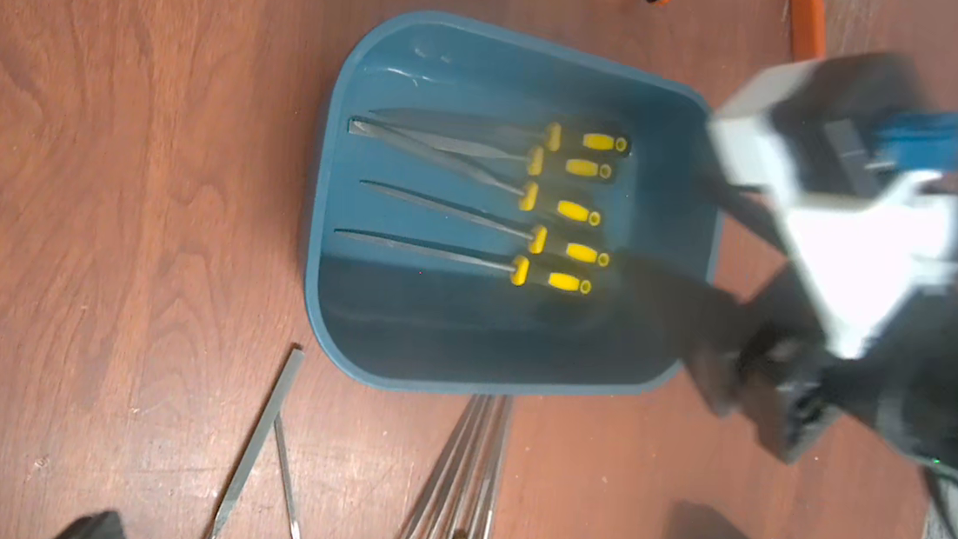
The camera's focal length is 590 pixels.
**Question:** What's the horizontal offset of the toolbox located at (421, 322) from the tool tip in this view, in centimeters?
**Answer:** Right 1.3 cm.

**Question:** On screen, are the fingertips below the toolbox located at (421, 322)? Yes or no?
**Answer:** Yes.

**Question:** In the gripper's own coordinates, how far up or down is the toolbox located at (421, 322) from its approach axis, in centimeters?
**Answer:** Down 12.7 cm.

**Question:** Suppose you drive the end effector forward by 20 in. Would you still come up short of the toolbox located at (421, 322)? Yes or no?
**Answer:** No.

